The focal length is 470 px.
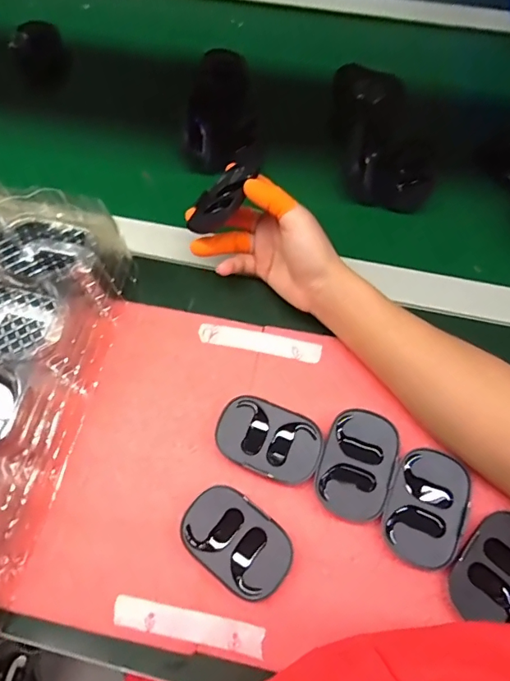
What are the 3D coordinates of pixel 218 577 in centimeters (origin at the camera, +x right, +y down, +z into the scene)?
(-2.7, 17.8, 35.0)

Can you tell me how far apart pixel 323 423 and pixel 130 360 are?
0.186m

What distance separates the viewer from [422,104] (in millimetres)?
730

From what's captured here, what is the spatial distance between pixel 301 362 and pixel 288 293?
65 millimetres

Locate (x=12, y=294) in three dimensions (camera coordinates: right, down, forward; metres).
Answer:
(-0.203, -0.039, 0.392)

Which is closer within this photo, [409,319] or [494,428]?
[494,428]

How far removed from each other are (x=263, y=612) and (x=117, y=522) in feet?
0.437

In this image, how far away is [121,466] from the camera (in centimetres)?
39.2

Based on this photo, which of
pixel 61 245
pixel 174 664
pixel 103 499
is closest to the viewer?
pixel 174 664

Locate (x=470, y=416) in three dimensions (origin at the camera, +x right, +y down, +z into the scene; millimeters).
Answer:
(163, 58, 355)

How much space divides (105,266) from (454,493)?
34.6 centimetres

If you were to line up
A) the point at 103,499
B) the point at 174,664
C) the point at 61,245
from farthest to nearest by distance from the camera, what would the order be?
the point at 61,245 → the point at 103,499 → the point at 174,664

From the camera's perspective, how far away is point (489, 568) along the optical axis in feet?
1.142

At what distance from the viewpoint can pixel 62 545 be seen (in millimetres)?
374

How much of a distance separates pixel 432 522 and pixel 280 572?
0.123m

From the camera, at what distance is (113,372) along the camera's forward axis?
42.9 centimetres

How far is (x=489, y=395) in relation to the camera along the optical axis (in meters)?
0.349

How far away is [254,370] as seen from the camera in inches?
16.83

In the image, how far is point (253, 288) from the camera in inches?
18.80

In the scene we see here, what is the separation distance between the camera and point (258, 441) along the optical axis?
39.2 centimetres

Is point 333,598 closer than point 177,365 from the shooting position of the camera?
Yes

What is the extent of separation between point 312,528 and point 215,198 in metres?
0.304
